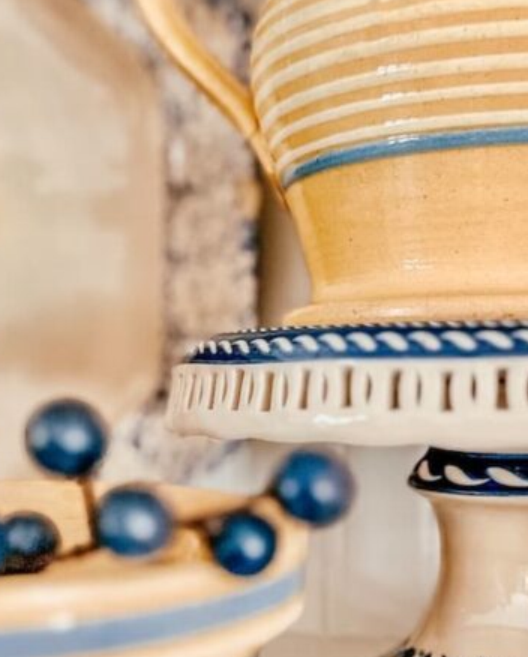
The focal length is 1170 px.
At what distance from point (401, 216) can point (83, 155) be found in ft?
0.86

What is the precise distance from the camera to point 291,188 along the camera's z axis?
0.39m

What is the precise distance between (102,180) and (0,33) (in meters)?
0.09

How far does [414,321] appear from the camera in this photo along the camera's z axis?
12.8 inches

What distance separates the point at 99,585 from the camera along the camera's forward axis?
0.21m

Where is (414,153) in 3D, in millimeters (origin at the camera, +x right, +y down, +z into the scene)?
(43, -50, 335)

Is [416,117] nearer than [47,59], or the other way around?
[416,117]

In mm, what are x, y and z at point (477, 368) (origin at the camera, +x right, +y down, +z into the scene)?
(51, 10, 282)

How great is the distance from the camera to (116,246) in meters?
0.56

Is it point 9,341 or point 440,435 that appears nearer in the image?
point 440,435

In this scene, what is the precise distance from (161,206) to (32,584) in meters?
0.36

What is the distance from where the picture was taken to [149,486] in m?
0.24

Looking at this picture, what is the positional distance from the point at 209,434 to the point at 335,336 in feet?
0.18

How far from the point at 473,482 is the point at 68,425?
0.16m

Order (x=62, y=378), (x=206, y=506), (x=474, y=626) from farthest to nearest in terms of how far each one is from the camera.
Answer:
(x=62, y=378), (x=474, y=626), (x=206, y=506)

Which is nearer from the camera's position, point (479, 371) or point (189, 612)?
point (189, 612)

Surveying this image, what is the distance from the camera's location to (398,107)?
335 mm

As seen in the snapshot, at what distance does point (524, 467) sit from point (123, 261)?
0.24 m

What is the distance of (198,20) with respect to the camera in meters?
0.54

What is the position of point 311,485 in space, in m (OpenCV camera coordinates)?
(0.01, 0.03, 0.24)

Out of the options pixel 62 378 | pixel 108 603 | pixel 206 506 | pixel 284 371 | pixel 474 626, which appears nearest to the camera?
pixel 108 603

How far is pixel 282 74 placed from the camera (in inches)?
14.3

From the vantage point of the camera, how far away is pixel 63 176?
1.86 feet
